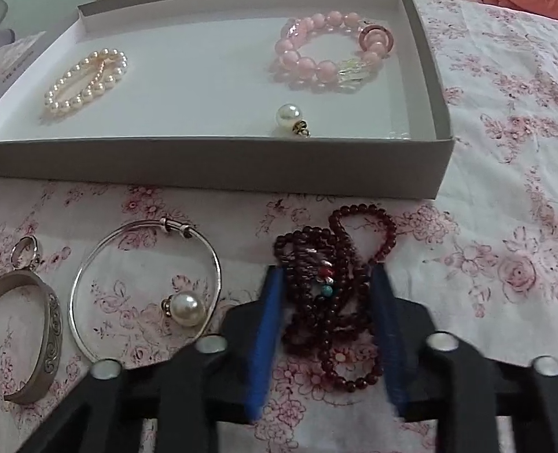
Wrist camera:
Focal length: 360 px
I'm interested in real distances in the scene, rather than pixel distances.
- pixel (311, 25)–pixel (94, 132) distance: 0.163 metres
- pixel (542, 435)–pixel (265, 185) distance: 0.132 metres
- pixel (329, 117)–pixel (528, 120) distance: 0.119 metres
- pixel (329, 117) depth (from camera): 0.178 metres
